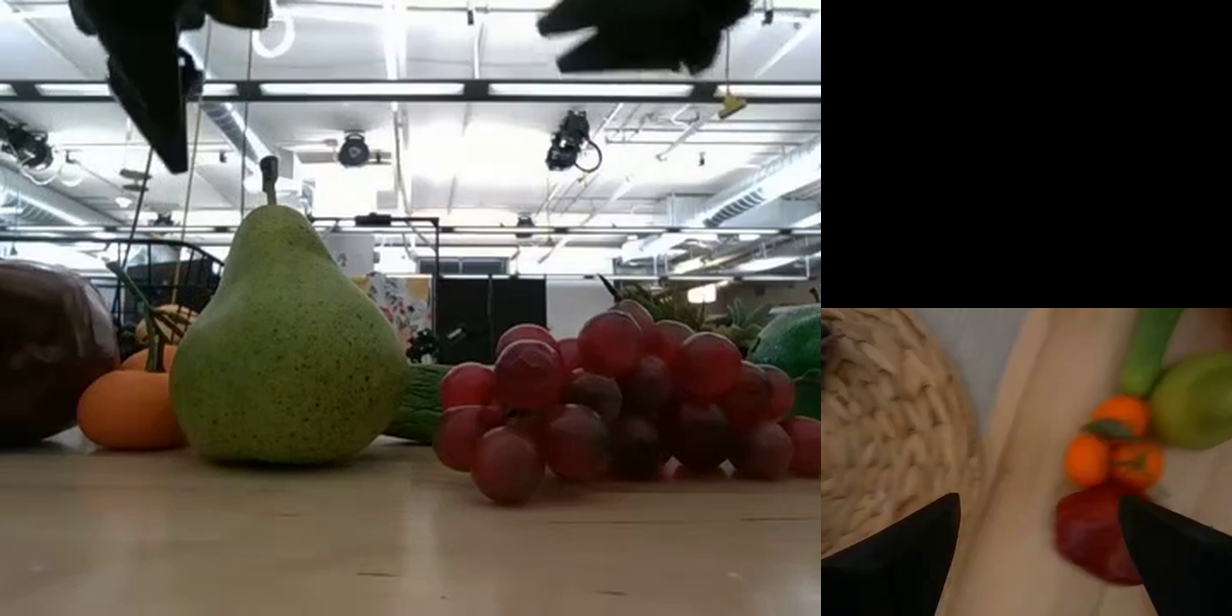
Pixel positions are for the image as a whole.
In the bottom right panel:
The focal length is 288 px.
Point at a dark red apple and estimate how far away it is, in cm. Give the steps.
Position in the image: (1095, 536)
Endpoints: (1094, 487), (1099, 577)
Span in pixels = √((1099 - 1094)² + (577 - 487)²) = 90 px
True span ≈ 6.6 cm
Distance = focal length × true span / span in pixels = 288 × 6.6 / 90 = 21.1 cm
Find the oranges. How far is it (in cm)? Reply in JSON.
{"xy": [1114, 451], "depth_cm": 23.3}
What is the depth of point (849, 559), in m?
0.059
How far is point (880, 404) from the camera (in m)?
0.248
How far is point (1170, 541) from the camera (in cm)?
7.7
